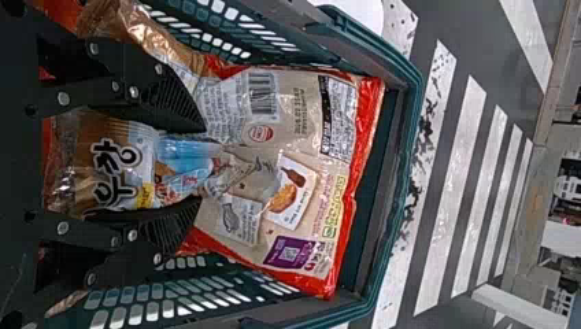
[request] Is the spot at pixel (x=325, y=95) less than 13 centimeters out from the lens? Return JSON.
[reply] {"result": false}
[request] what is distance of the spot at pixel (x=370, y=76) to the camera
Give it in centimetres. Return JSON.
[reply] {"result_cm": 28.4}
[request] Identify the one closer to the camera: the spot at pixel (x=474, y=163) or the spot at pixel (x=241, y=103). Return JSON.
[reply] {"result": "spot at pixel (x=241, y=103)"}
